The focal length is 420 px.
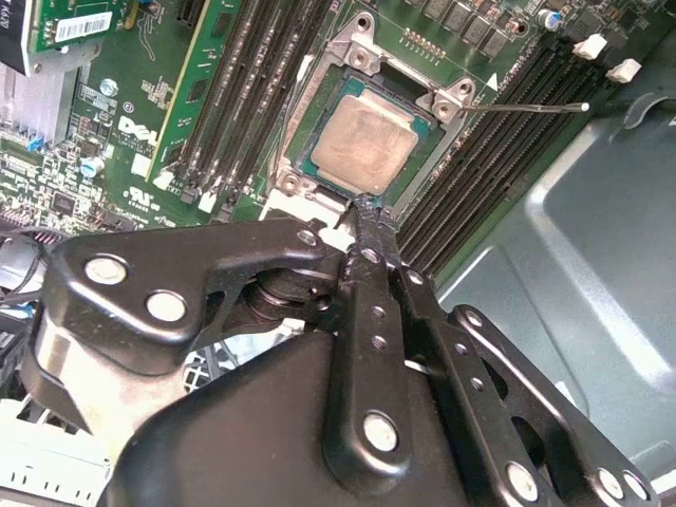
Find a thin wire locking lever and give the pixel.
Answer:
[529,108]

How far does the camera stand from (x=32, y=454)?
0.236m

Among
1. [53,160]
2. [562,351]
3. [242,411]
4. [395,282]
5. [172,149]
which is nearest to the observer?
[242,411]

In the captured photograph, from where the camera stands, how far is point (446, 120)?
0.657ft

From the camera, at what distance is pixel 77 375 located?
0.063 m

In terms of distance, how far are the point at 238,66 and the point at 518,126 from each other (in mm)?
137

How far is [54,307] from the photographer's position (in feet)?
0.203

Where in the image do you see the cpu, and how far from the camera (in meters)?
(364, 143), 0.205 meters

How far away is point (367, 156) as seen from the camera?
8.21 inches

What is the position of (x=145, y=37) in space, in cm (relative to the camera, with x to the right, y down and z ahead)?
(-8.6, -9.6, 18.7)

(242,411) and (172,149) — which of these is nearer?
(242,411)

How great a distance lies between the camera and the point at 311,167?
216 mm

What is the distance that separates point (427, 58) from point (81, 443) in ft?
0.900

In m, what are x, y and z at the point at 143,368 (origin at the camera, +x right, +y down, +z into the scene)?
(-0.030, 0.018, 0.064)

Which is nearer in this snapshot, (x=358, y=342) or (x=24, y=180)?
(x=358, y=342)

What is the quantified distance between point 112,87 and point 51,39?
0.232 ft

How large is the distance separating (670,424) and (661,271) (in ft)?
0.177

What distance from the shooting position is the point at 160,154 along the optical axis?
18.6cm

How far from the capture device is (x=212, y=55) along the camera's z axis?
177 mm
